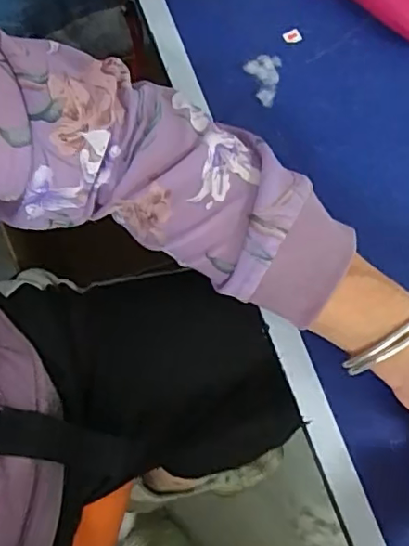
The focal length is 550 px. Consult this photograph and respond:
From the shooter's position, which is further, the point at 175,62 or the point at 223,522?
the point at 223,522

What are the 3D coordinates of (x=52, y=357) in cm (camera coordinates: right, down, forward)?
(-13.4, 7.3, 49.8)

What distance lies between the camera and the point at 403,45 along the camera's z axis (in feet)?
1.337

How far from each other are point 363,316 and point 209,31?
0.809 feet

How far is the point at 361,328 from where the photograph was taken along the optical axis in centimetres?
31.5

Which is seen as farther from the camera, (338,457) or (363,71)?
(363,71)

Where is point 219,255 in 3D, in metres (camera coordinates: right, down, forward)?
(0.009, -0.011, 0.330)

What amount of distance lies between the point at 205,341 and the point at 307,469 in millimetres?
427

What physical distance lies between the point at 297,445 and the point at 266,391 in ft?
1.285

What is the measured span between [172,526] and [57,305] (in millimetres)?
451

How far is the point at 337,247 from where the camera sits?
325mm

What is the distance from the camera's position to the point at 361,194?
1.283 feet

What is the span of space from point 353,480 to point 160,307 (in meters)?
0.249

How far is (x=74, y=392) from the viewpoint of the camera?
489 millimetres

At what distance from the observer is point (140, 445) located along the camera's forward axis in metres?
0.500

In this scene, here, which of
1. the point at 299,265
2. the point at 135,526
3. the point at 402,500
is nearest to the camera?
the point at 299,265

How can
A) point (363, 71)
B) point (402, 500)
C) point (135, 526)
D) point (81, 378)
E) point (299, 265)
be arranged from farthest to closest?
1. point (135, 526)
2. point (81, 378)
3. point (363, 71)
4. point (402, 500)
5. point (299, 265)

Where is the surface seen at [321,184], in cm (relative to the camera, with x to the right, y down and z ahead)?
(8.5, -6.5, 39.6)

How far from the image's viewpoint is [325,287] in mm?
314

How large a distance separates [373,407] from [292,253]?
0.406ft

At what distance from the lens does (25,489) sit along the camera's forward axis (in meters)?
0.416

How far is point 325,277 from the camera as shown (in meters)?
0.316

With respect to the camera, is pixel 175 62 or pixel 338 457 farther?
pixel 175 62
